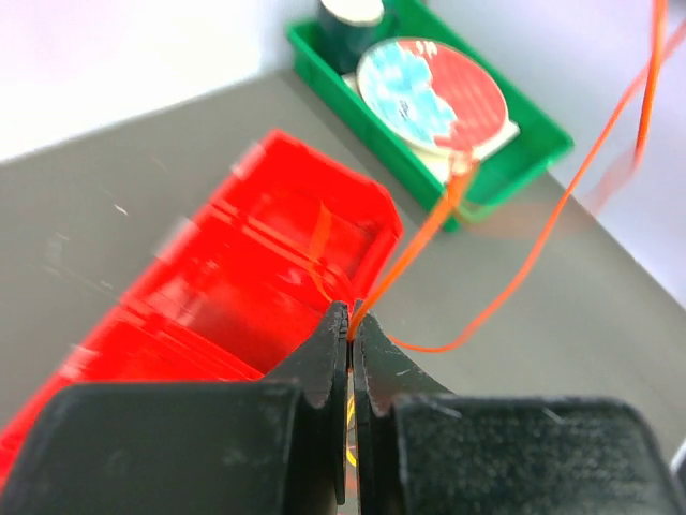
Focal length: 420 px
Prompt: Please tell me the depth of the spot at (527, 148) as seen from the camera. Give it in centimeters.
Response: The spot at (527, 148) sits about 63.0 cm away.

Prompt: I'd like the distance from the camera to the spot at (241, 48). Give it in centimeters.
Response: 58.8 cm from the camera.

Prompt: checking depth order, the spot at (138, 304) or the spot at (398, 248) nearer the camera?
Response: The spot at (138, 304) is nearer the lens.

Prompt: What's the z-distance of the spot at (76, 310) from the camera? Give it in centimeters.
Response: The depth is 40.5 cm.

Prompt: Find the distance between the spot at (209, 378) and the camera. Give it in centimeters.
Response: About 34.4 cm from the camera.

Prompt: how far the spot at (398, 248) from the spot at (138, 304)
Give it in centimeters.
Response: approx 29.7 cm

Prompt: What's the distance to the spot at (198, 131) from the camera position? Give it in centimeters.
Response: 53.5 cm from the camera.

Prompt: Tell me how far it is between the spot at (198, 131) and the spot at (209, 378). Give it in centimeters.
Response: About 33.3 cm.

